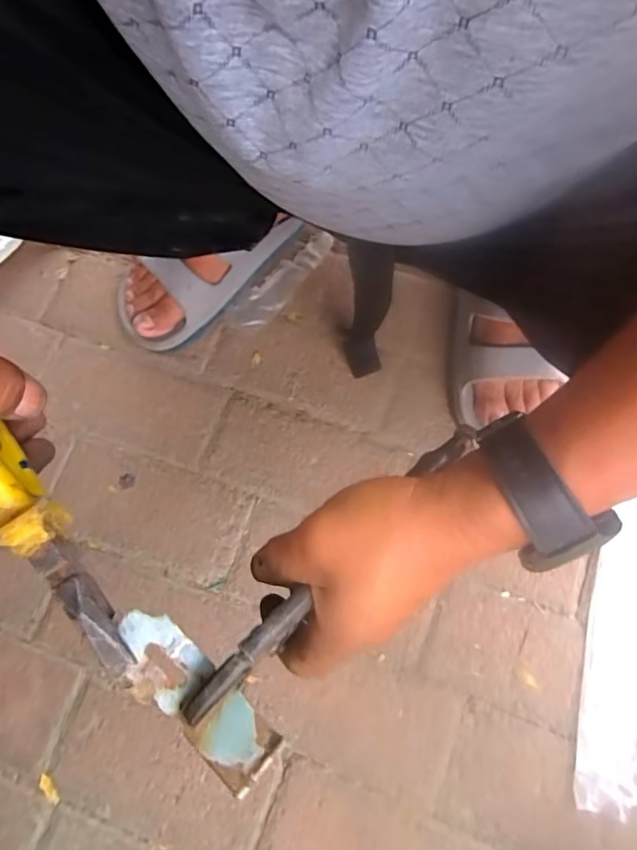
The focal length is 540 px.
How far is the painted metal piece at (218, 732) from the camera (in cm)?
24.6
